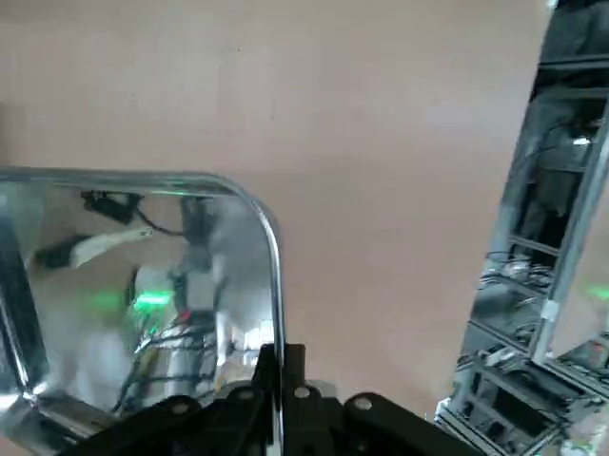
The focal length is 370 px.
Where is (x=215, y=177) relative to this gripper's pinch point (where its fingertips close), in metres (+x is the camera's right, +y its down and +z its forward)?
(-0.030, -0.077, 0.001)

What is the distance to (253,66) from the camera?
1.672 feet

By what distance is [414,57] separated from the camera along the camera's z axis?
0.655 m

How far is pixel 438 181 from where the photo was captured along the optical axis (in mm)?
790

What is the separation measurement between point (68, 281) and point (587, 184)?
164.2cm

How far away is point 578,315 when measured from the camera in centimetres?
155.8

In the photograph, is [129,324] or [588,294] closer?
[129,324]

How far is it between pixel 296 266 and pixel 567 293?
1317mm

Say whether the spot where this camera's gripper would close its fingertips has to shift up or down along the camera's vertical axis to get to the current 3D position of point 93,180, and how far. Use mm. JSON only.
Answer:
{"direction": "up", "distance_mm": 79}

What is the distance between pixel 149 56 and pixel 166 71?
0.078ft

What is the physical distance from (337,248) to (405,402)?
22.26 inches

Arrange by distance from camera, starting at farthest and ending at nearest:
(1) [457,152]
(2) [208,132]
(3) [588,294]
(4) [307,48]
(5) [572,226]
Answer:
(3) [588,294], (5) [572,226], (1) [457,152], (4) [307,48], (2) [208,132]

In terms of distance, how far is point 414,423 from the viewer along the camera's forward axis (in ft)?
0.305

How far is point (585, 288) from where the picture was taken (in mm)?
1512

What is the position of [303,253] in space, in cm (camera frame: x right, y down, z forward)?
(-0.5, 4.1, 65.0)

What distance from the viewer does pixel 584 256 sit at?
1415 millimetres

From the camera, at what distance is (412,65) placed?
659 mm

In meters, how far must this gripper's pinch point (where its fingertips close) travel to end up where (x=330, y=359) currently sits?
0.658

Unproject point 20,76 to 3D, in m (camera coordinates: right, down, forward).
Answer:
(-0.299, -0.161, 0.383)

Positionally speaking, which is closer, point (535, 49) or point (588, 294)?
point (535, 49)

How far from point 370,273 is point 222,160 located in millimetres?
394

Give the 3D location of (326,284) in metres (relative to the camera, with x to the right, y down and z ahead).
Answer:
(0.040, 0.105, 0.704)

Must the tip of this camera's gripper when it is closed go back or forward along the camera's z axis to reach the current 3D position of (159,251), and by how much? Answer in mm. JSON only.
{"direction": "forward", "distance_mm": 48}

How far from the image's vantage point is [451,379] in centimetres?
109.0

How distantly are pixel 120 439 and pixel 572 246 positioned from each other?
5.543ft

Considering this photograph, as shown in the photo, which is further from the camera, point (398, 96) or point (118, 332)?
point (398, 96)

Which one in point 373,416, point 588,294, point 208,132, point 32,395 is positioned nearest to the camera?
point 373,416
